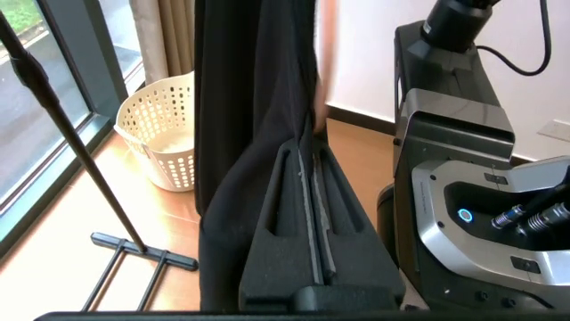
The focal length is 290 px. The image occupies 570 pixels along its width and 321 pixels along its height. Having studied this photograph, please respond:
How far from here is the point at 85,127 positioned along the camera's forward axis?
1.31 meters

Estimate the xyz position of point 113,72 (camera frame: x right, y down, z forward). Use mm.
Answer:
(-667, -345, 1141)

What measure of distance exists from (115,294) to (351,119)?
134.2 cm

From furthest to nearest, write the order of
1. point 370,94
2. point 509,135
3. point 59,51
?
point 370,94
point 59,51
point 509,135

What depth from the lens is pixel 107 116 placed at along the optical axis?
52.83 inches

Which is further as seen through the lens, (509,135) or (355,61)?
(355,61)

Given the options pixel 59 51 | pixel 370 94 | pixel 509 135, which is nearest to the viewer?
pixel 509 135

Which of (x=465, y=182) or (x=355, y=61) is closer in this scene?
(x=465, y=182)

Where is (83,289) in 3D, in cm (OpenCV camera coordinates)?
(-67.1, 44.1, 96.7)

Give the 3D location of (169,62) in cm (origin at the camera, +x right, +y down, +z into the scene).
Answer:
(-50.0, -43.2, 129.0)

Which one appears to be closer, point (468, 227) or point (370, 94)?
point (468, 227)

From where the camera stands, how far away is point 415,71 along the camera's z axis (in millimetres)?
460

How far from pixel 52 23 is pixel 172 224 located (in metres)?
0.83

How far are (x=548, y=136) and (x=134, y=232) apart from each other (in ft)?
5.93

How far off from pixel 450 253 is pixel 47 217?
1.34m

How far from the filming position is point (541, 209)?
304 millimetres

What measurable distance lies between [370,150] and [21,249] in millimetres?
1548

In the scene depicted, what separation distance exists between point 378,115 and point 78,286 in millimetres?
1512

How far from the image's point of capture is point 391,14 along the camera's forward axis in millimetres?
1165

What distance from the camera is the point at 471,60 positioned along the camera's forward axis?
19.13 inches

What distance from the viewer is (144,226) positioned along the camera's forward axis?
3.737 feet

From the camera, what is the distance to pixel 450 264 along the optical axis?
0.963 feet

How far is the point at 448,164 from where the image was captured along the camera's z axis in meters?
0.36
